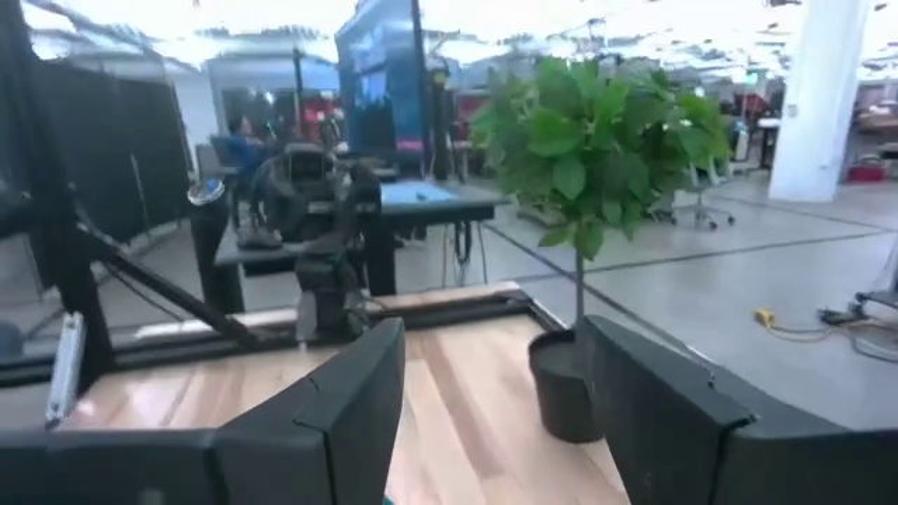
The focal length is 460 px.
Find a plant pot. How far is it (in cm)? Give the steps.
Location: (563, 394)
Edges: (545, 334), (576, 442)
Apparent size = √((576 − 545)² + (442 − 334)²) = 112 px
True size ≈ 13.6 cm
Distance from the camera = focal length × true size ÷ apparent size = 460 × 13.6 ÷ 112 = 55.9 cm
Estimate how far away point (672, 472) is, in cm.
7.0
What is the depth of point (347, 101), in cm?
141.0
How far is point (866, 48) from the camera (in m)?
4.358
